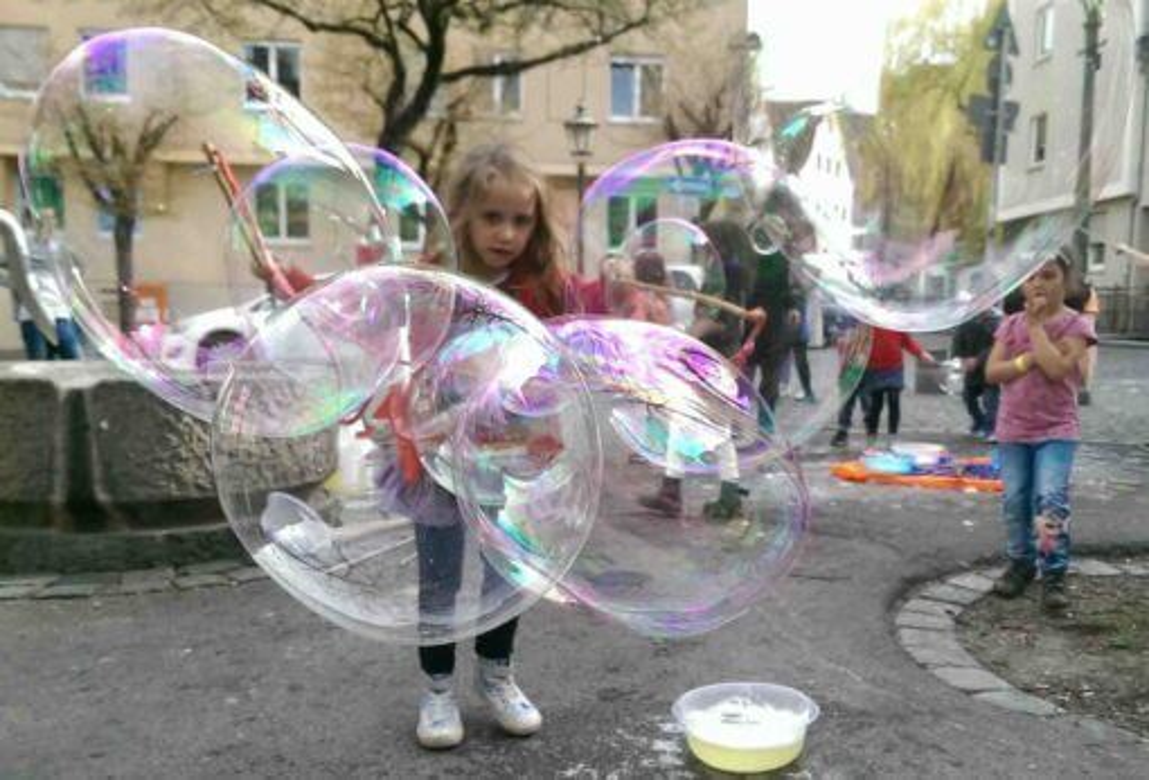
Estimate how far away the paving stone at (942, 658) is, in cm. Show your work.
Endpoints: (910, 656), (977, 662)
True size ≈ 24.3 cm
Apparent size = √((977 − 910)² + (662 − 656)²) = 67 px
Focal length ≈ 1100 px
Distance = focal length × true size / apparent size = 1100 × 24.3 / 67 = 399.0 cm
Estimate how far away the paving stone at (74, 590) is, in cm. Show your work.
Endpoints: (39, 591), (102, 590)
True size ≈ 27.3 cm
Apparent size = √((102 − 39)² + (591 − 590)²) = 63 px
Distance = focal length × true size / apparent size = 1100 × 27.3 / 63 = 476.7 cm
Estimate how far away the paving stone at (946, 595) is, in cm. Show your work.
Endpoints: (921, 588), (978, 599)
True size ≈ 25.3 cm
Apparent size = √((978 − 921)² + (599 − 588)²) = 58 px
Distance = focal length × true size / apparent size = 1100 × 25.3 / 58 = 479.8 cm
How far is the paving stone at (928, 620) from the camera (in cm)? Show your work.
Endpoints: (895, 618), (955, 623)
True size ≈ 24.0 cm
Apparent size = √((955 − 895)² + (623 − 618)²) = 60 px
Distance = focal length × true size / apparent size = 1100 × 24.0 / 60 = 440.0 cm
